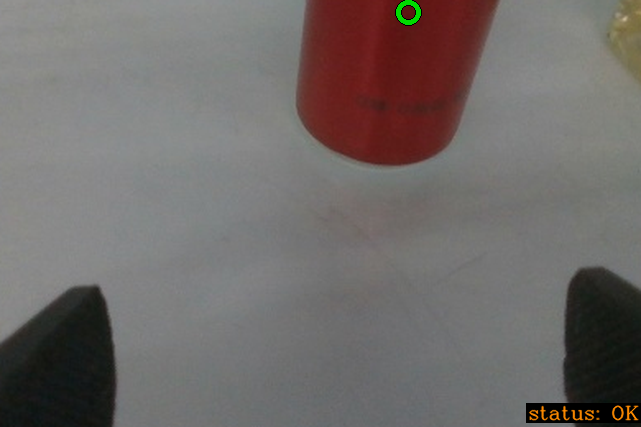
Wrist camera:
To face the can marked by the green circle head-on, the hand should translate 20 mm to the right and 30 mm up.
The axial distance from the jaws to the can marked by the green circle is 98 mm.
